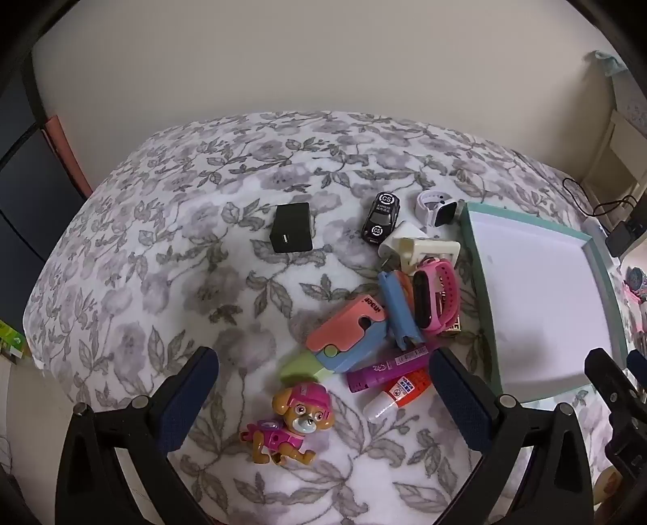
the depth at the flowered bedspread at <170, 250>?
Answer: 0.281 m.
How far back from the lens is the spot at pixel <384, 417>?
Answer: 0.168 m.
the spot at pixel <173, 122> further from lens than the spot at pixel <380, 127>
True or false?
Answer: True.
Tell me the distance between the camera and the spot at pixel <318, 378>.
Answer: 0.187 m.
What depth would a depth sensor at the camera report for the spot at pixel <121, 175>?
Answer: 0.435 m.
Which is closer to where the photo was taken from, the spot at pixel <335, 450> or the spot at pixel <404, 110>?
Answer: The spot at pixel <335, 450>.
